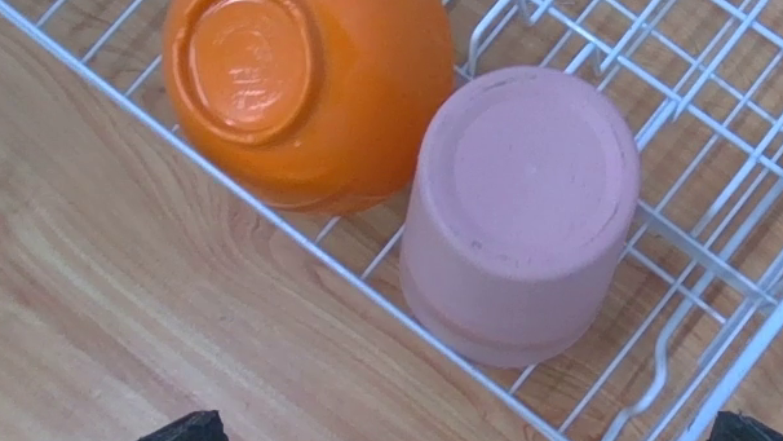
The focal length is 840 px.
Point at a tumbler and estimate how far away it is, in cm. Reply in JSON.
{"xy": [521, 211], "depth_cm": 22.4}
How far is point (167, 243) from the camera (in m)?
0.40
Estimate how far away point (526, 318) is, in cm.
26.2
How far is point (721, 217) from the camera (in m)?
0.39
